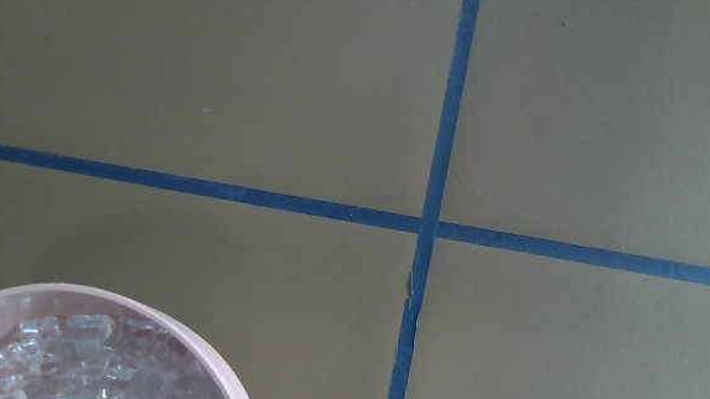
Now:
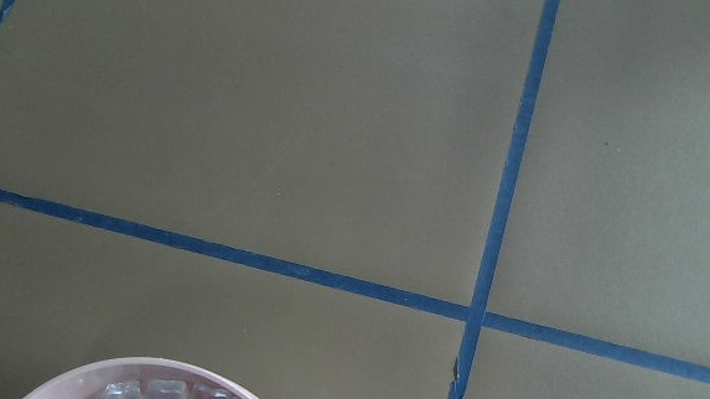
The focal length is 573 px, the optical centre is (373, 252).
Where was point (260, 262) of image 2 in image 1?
[191, 185]
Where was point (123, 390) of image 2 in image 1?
[39, 328]
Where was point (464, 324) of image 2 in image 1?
[415, 236]
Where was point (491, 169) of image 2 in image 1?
[437, 64]
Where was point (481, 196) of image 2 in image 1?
[427, 95]
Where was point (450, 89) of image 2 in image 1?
out of view
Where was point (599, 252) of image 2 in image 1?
[559, 146]
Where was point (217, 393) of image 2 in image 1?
[145, 326]
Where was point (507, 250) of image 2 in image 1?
[459, 153]
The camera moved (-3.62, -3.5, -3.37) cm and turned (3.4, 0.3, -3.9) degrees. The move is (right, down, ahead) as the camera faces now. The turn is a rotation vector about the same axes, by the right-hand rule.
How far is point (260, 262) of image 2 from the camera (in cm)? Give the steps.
Match in image 1: (191, 185)
Lens distortion: small
Without the rotation = (191, 185) rotated by (-3.4, -0.3, 3.9) degrees = (193, 207)
Shift in x = 193 - 260 = -67 px
Pixels from centre = 193 - 373 = -180 px
Depth = (focal length * move right - pixels from centre * move ahead) / shift = (573 * (-3.62) - (-180) * (-3.37)) / (-67) = (-2074.26 - 606.6) / (-67) = -2680.86 / (-67) = 40.0 cm
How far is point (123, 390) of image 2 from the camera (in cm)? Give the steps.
Match in image 1: (39, 328)
Lens distortion: small
Without the rotation = (39, 328) rotated by (-3.4, -0.3, 3.9) degrees = (26, 340)
Shift in x = 26 - 123 = -97 px
Pixels from centre = 26 - 373 = -347 px
Depth = (focal length * move right - pixels from centre * move ahead) / shift = (573 * (-3.62) - (-347) * (-3.37)) / (-97) = (-2074.26 - 1169.39) / (-97) = -3243.65 / (-97) = 33.4 cm
